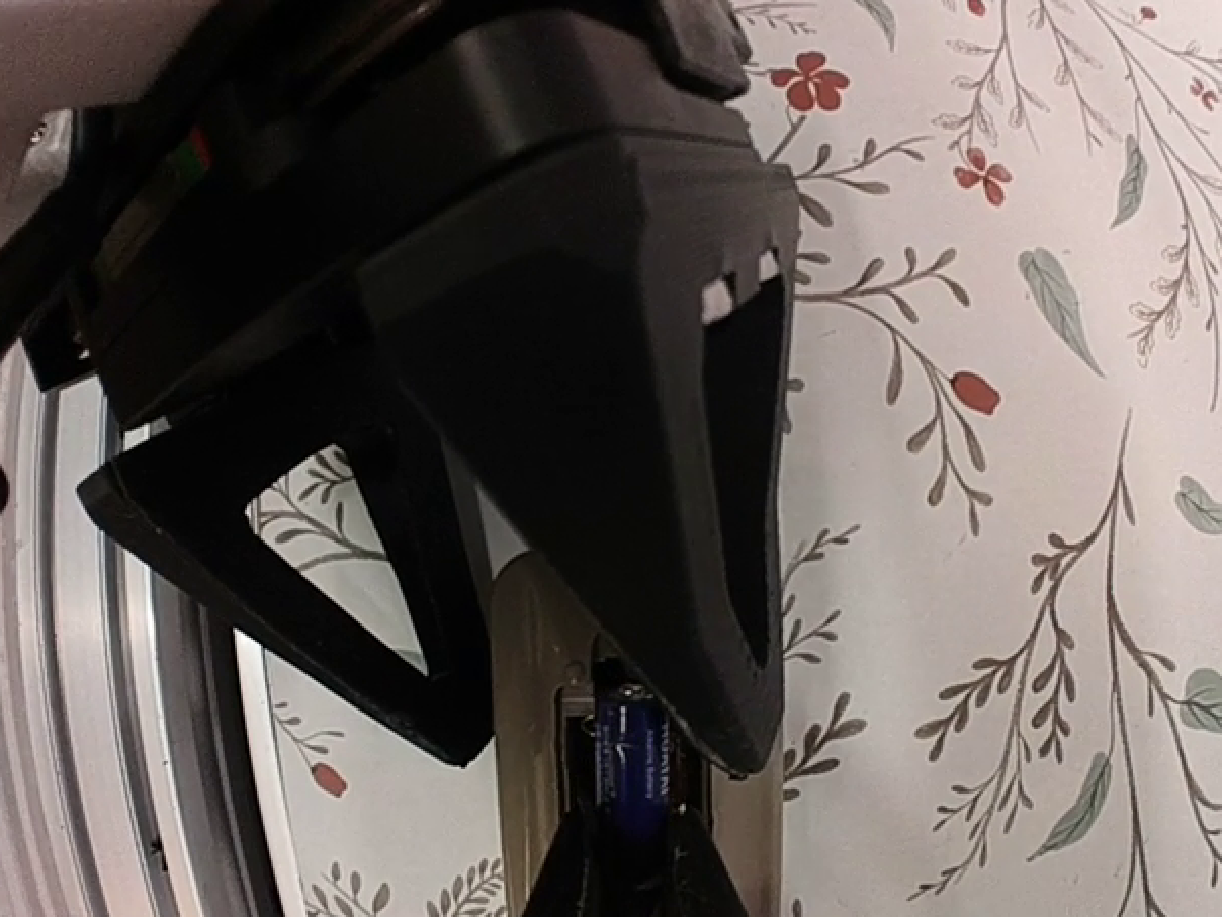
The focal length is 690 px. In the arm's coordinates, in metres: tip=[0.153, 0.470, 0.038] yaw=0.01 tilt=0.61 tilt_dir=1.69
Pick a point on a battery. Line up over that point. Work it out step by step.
Battery: pixel (632, 729)
Going straight down, the gripper lands at: (633, 834)
Offset right in the picture ≈ 0.000 m
Offset up in the picture ≈ 0.018 m
Picture right, in the arm's axes = (cos(yaw), sin(yaw)) = (cos(0.01), sin(0.01)) = (1.000, 0.010)
Picture up, in the arm's axes = (-sin(yaw), cos(yaw)) = (-0.010, 1.000)
Move = offset right * picture right + offset up * picture up = 0.000 * (1.000, 0.010) + 0.018 * (-0.010, 1.000) = (0.000, 0.018) m
Target = tip + move = (0.153, 0.470) + (0.000, 0.018) = (0.153, 0.488) m
Distance to move = sqrt(0.000^2 + 0.018^2) = 0.018 m
Already lined up (within 0.02 m)? 0.018 < 0.02, so yes
